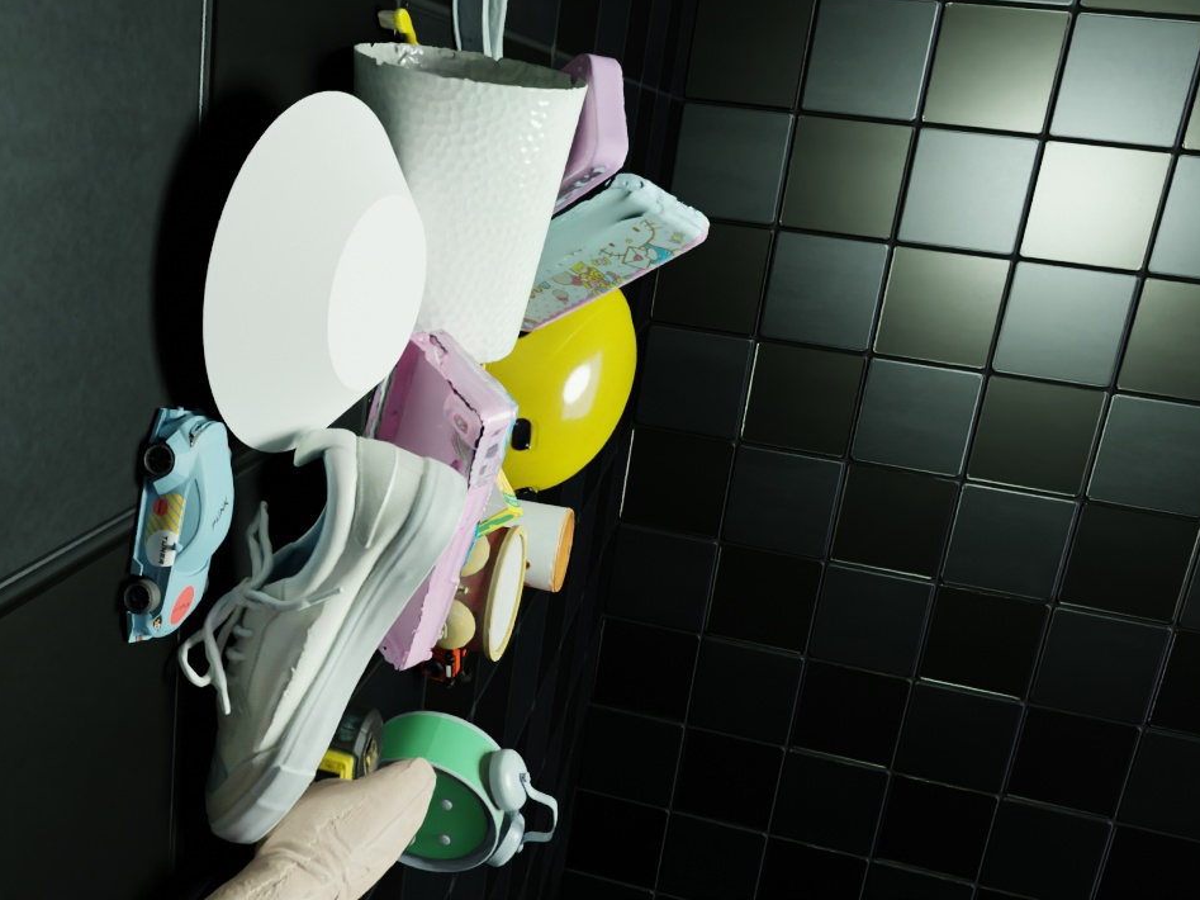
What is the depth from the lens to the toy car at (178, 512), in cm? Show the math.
Edge pixels: (192, 411), (160, 638)
Actual size across the view ≈ 10.4 cm
Apparent size = √((192 − 160)² + (638 − 411)²) = 229 px
Focal length ≈ 1160 px
Depth = focal length × actual size / apparent size = 1160 × 10.4 / 229 = 52.7 cm
